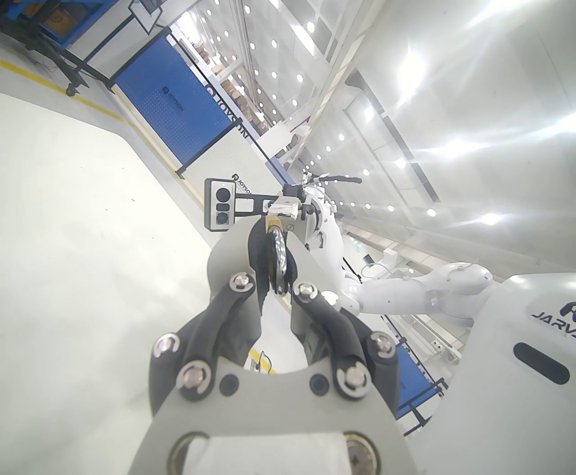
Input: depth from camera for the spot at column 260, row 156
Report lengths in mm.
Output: About 3006 mm
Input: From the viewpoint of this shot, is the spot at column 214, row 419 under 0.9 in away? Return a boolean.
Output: False
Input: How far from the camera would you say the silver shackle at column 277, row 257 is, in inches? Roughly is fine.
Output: About 4 in
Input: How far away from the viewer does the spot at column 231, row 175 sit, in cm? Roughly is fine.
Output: About 303 cm
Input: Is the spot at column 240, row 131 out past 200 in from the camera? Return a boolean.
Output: False
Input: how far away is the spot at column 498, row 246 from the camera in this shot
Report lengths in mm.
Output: About 4191 mm
